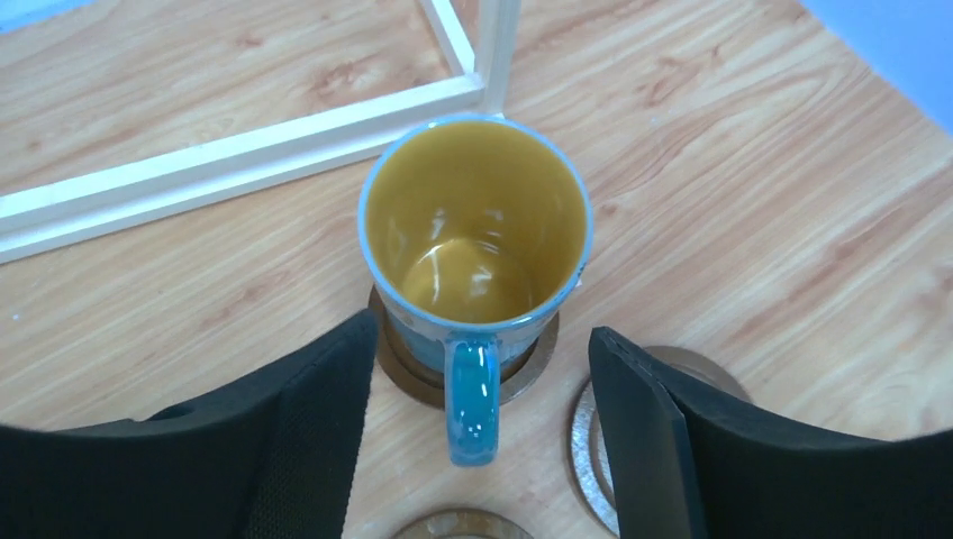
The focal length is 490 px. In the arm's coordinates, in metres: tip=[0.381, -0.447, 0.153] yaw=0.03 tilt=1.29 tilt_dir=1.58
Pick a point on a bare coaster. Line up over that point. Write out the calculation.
Bare coaster: at (474, 517)
Spot straight below the gripper: (480, 347)
Error right in the image ~ 0.004 m
Error up in the image ~ -0.057 m
Image right, in the arm's axes = (cos(yaw), sin(yaw)) = (cos(0.03), sin(0.03)) = (1.000, 0.030)
Image up, in the arm's axes = (-sin(yaw), cos(yaw)) = (-0.030, 1.000)
Move = error right * image right + error up * image up = 0.004 * (1.000, 0.030) + (-0.057) * (-0.030, 1.000) = (0.006, -0.057) m
New position = tip + move = (0.381, -0.447) + (0.006, -0.057) = (0.387, -0.504) m
Length of the move = sqrt(0.006**2 + (-0.057)**2) = 0.057 m
Lined up before moving (within 0.02 m)? 0.057 >= 0.02, so no
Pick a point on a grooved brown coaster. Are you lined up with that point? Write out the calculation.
Grooved brown coaster: at (411, 375)
Spot straight below the gripper: (480, 347)
Error right in the image ~ -0.032 m
Error up in the image ~ 0.013 m, ignoring height (the point only appears below the landing spot because of the viewpoint)
Image right, in the arm's axes = (cos(yaw), sin(yaw)) = (cos(0.03), sin(0.03)) = (1.000, 0.030)
Image up, in the arm's axes = (-sin(yaw), cos(yaw)) = (-0.030, 1.000)
Move = error right * image right + error up * image up = -0.032 * (1.000, 0.030) + 0.013 * (-0.030, 1.000) = (-0.032, 0.012) m
New position = tip + move = (0.381, -0.447) + (-0.032, 0.012) = (0.349, -0.435) m
Length of the move = sqrt((-0.032)**2 + 0.012**2) = 0.034 m
Lined up (within 0.02 m)? 0.034 >= 0.02, so no
